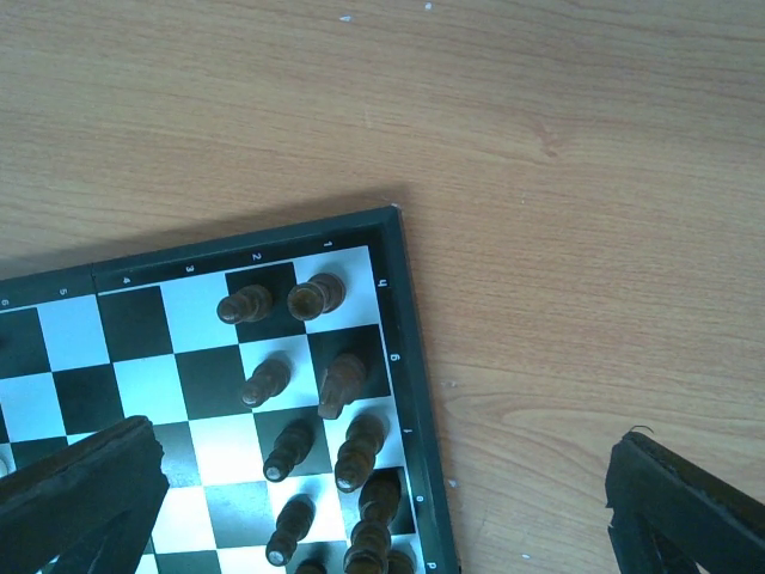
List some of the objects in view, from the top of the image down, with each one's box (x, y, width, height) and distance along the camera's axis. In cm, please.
1. black and white chessboard: [0, 207, 458, 367]; 20.6 cm
2. brown wooden chess piece: [287, 273, 58, 47]; 16.8 cm
3. brown wooden chess piece: [216, 285, 57, 39]; 18.3 cm
4. brown wooden chess piece: [318, 353, 49, 67]; 17.3 cm
5. brown wooden chess piece: [241, 358, 51, 50]; 19.0 cm
6. brown wooden chess piece: [335, 414, 51, 80]; 18.5 cm
7. brown wooden chess piece: [263, 420, 51, 62]; 19.1 cm
8. brown wooden chess piece: [344, 472, 58, 102]; 18.9 cm
9. brown wooden chess piece: [265, 495, 51, 72]; 19.7 cm

